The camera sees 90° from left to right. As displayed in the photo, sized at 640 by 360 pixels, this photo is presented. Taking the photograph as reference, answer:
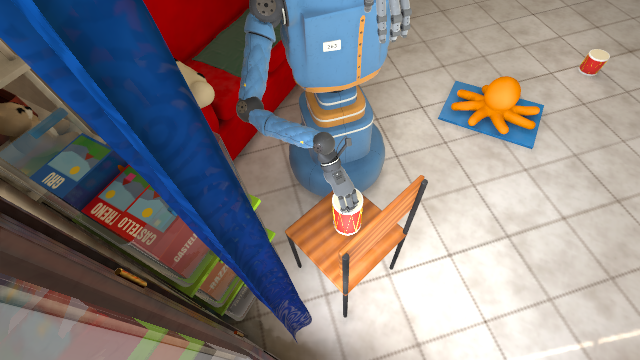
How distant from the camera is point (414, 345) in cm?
145.1

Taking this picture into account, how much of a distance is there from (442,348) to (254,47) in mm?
1450

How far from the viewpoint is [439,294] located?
5.124ft

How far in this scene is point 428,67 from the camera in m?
2.45

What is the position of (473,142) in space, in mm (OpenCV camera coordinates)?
(967, -236, 2040)

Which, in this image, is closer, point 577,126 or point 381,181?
point 381,181

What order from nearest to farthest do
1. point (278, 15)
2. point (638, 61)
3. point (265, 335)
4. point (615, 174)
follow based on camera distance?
point (278, 15) → point (265, 335) → point (615, 174) → point (638, 61)

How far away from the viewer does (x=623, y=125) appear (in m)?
2.04

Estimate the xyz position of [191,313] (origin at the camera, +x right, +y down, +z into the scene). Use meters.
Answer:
(-0.329, 0.341, 0.828)

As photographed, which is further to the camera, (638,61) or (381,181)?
(638,61)

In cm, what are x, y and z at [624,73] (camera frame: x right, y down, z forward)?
(214.5, -75.0, 228.2)

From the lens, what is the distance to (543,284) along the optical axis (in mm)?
1556

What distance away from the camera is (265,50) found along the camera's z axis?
41.47 inches

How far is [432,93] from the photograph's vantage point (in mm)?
2296

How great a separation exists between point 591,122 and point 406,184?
1295 mm

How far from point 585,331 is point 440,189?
89.6 cm

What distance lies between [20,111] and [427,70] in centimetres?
232.9

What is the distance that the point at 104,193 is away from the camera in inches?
40.15

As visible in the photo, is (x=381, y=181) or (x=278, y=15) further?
(x=381, y=181)

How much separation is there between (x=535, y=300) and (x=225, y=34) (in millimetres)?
2289

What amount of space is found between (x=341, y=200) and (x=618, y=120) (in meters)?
2.15

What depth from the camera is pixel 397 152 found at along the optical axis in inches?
80.14

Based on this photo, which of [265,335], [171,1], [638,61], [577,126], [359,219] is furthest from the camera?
[638,61]
